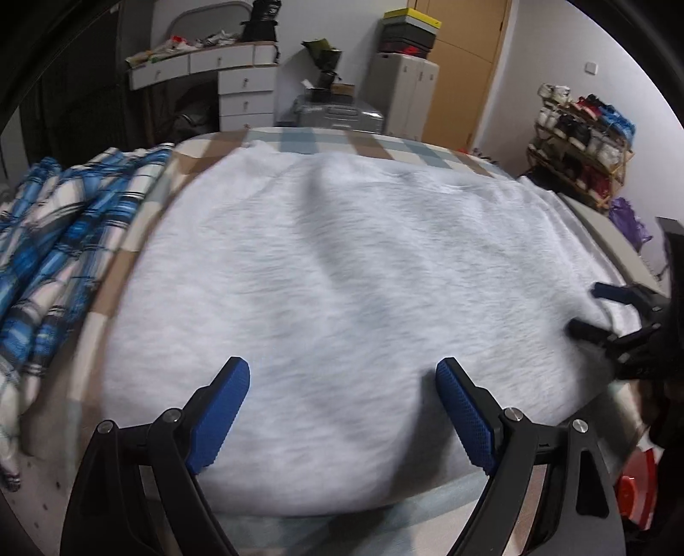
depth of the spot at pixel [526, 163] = 1.49 m.
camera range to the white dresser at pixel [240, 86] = 1.08 m.
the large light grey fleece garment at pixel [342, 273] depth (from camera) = 0.15 m.
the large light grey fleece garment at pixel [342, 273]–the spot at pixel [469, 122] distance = 2.47 m.
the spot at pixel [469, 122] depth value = 1.80 m.
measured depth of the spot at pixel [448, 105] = 1.68 m.
